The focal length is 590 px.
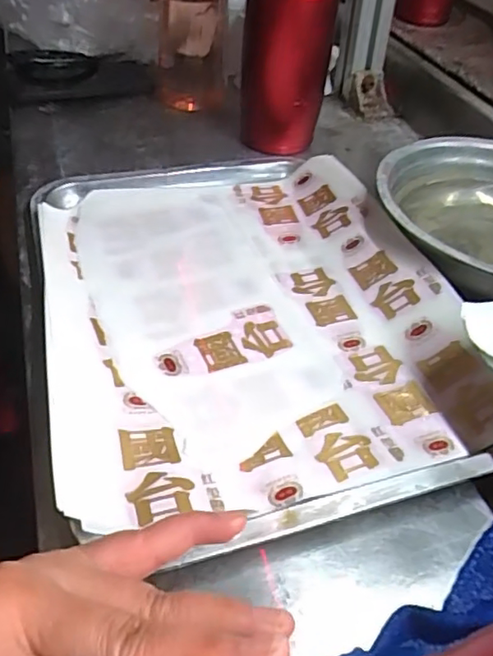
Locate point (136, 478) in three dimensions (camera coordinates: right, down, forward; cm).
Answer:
(-5.6, 7.7, 30.9)

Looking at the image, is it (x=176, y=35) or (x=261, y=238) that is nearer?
(x=261, y=238)

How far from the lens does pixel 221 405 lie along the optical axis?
0.355 metres

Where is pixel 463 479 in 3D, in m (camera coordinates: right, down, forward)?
(0.114, 0.079, 0.314)

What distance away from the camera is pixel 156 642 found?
18.5 centimetres

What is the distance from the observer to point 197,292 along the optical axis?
0.426 metres

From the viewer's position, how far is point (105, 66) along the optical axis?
72.2 centimetres

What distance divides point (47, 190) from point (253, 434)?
10.97 inches

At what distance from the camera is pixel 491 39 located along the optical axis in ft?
2.655

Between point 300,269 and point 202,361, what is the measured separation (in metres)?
0.123

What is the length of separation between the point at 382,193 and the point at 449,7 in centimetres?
60.4

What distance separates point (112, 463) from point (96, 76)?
53.9 cm

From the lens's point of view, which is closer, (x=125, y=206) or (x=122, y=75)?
(x=125, y=206)

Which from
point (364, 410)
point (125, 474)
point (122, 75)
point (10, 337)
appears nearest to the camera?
point (125, 474)

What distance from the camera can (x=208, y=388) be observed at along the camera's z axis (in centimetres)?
36.3

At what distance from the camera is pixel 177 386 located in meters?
0.361

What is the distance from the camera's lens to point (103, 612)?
19.7cm

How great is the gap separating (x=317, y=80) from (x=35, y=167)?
0.284 m

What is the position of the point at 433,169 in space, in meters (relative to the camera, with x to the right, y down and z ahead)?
(0.169, -0.143, 0.526)

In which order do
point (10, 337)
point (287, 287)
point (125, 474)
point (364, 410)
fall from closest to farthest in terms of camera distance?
point (125, 474) → point (364, 410) → point (287, 287) → point (10, 337)

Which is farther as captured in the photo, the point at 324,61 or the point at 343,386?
the point at 324,61

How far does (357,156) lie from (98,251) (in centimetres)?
31.5

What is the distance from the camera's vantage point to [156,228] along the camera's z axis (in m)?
0.477
